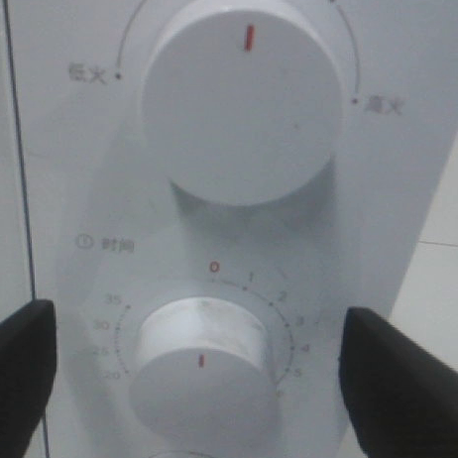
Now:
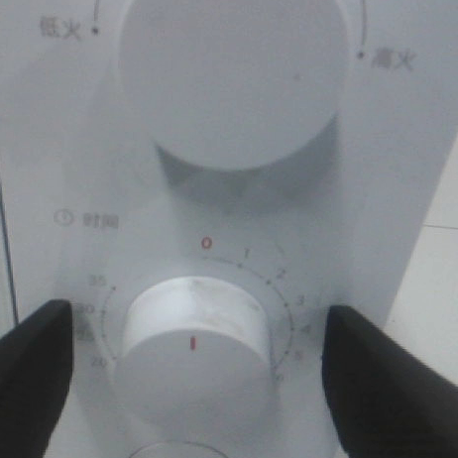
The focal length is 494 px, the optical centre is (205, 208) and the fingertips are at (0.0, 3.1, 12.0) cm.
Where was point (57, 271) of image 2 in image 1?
[77, 289]
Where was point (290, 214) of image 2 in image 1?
[292, 243]
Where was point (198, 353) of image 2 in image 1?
[206, 370]
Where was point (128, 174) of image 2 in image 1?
[144, 204]
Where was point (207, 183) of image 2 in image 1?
[216, 215]
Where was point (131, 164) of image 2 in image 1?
[147, 195]
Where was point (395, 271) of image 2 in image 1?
[388, 293]
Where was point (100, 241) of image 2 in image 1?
[117, 263]
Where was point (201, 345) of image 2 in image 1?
[209, 363]
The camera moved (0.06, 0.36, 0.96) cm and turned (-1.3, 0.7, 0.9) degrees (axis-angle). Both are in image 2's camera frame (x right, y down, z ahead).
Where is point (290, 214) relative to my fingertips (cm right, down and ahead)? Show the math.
Same point in image 1: (292, 243)
Lens distortion: small
Without the rotation = (292, 243) rotated by (1.3, -0.7, -0.9) degrees = (286, 230)
Disparity in y = 230 − 214 = 16 px
Pixels from centre = 230 − 208 = 22 px
Depth = (focal length × move down − pixels from centre × move ahead) ÷ disparity = (494 × 0.36 − 22 × 0.96) ÷ 16 = (177.84 − 21.12) ÷ 16 = 156.72 ÷ 16 = 9.8 cm
Right of the camera = (x − centre x) × depth ÷ focal length = (290 − 205) × 9.8 ÷ 494 = 1.7 cm
Down from the camera = (y − centre y) × depth ÷ focal length = (214 − 208) × 9.8 ÷ 494 = 0.1 cm
From the fingertips = (right, down, depth) − fingertips = (1.7, 0.1, 9.8) − (0.0, 3.1, 12.0) = (1.7, -3.0, -2.2) cm
Is that point where the fingertips would close? no
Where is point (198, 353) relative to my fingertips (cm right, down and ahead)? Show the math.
Same point in image 1: (206, 370)
Lens distortion: small
Without the rotation = (206, 370) rotated by (1.3, -0.7, -0.9) degrees = (202, 358)
Disparity in y = 358 − 353 = 5 px, too small to triangulate
Estimated depth ≈ 10.6 cm
Right of the camera = (x − centre x) × depth ÷ focal length = (198 − 205) × 10.6 ÷ 494 = -0.2 cm
Down from the camera = (y − centre y) × depth ÷ focal length = (353 − 208) × 10.6 ÷ 494 = 3.1 cm
From the fingertips = (right, down, depth) − fingertips = (-0.2, 3.1, 10.6) − (0.0, 3.1, 12.0) = (-0.2, 0.0, -1.4) cm
Is that point where the fingertips would close? yes
